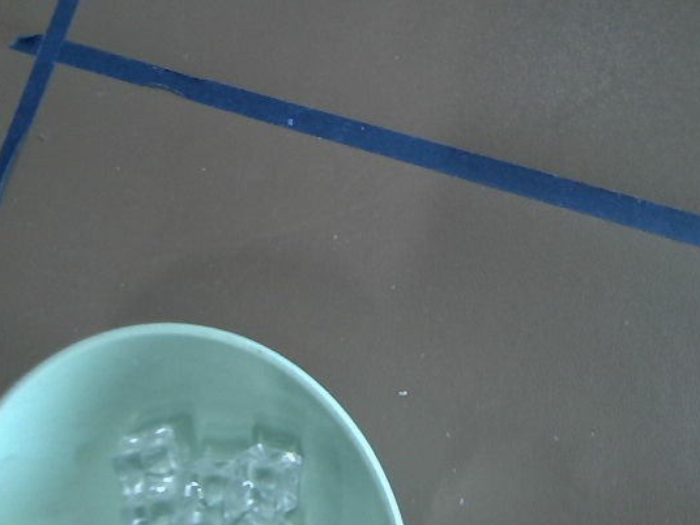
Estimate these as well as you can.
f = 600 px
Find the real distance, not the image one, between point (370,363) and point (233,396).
1.9 inches.
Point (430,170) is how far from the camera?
8.5 inches.
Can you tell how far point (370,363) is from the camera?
8.4 inches.
